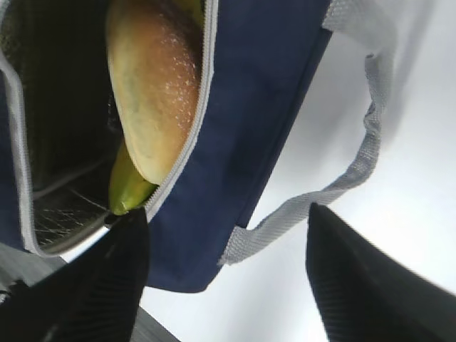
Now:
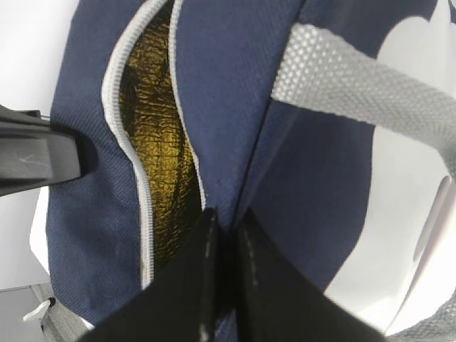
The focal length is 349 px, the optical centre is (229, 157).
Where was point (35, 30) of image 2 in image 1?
out of view
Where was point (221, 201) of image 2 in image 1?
moved
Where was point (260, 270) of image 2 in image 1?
on the gripper
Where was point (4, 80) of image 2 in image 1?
out of view
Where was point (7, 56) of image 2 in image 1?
out of view
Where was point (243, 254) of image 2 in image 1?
on the gripper
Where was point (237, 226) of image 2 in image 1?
on the gripper
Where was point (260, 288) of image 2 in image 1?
on the gripper
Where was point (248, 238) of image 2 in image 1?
on the gripper
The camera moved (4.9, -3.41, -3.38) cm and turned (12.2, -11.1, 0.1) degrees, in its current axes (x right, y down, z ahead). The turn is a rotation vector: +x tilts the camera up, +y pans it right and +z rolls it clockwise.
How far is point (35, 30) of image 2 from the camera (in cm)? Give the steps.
In image 1: out of view, so can't triangulate
Depth: about 65.5 cm
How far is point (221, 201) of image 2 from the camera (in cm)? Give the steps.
In image 1: it moved, so can't triangulate
Depth: about 10.3 cm
